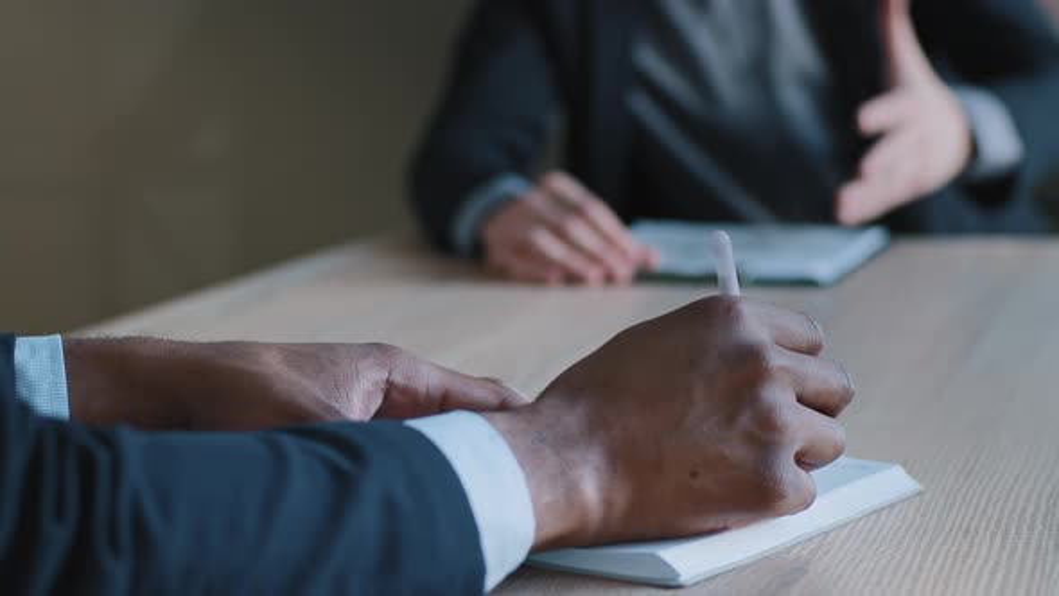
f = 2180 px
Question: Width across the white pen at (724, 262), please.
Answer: Approximately 0.4 inches

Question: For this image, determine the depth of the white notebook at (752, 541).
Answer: Approximately 37.8 inches

